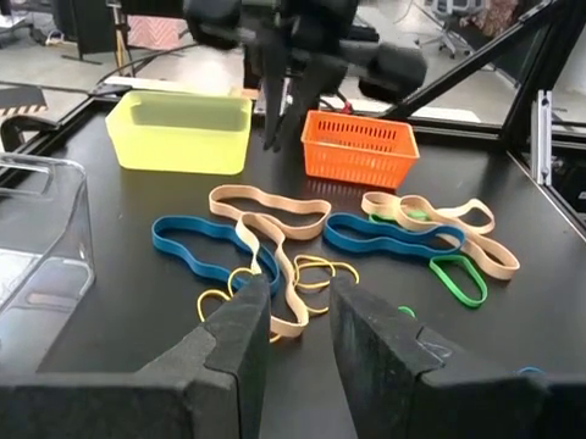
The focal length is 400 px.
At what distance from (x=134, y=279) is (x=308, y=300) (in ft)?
0.544

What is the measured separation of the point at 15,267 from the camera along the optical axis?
35.6 centimetres

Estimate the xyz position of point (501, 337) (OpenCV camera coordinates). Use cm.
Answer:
(18.6, 10.6, 36.6)

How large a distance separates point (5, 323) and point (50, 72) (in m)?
3.771

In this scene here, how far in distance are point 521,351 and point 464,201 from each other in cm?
24.3

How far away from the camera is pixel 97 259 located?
0.381 m

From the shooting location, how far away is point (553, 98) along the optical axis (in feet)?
11.911

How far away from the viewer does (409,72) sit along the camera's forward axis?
302mm

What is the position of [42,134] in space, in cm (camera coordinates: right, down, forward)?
(-36.4, -12.3, 54.7)

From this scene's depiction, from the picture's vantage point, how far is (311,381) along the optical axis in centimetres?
30.6

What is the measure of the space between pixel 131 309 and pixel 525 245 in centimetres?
44.5

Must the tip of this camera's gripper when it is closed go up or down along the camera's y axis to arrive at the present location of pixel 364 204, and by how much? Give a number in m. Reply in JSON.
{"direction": "up", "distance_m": 0.039}

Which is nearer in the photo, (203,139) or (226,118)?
(203,139)

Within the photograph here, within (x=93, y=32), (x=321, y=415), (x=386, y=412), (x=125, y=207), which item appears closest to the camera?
(x=386, y=412)

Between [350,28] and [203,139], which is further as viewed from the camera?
[203,139]

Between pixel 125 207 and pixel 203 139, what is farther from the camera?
pixel 203 139

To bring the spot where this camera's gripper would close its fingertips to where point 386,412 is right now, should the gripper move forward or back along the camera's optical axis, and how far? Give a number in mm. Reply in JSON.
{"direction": "back", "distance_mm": 42}

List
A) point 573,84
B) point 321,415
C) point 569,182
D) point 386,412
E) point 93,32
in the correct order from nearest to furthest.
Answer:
point 386,412, point 321,415, point 569,182, point 93,32, point 573,84

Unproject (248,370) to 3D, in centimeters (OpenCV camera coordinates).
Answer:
(-0.8, 2.7, 7.0)

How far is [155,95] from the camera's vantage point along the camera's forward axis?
1.929 feet

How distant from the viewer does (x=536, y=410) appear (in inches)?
1.41

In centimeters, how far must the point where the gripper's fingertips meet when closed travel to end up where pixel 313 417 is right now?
21.2

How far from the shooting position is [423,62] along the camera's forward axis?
0.302 meters

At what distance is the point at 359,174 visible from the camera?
21.44 inches

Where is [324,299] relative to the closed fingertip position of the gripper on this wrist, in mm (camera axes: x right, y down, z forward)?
(26, 55, 266)

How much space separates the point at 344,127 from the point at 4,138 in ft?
1.651

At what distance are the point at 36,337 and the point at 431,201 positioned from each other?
0.474 meters
